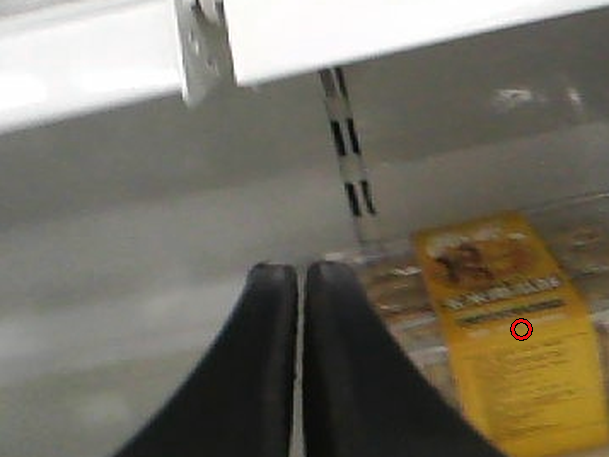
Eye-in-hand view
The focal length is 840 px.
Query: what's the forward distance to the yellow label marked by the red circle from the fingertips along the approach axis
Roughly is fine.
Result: 25 cm
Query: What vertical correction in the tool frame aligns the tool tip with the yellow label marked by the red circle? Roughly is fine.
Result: Down: 18 cm
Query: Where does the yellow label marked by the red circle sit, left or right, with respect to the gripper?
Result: Right
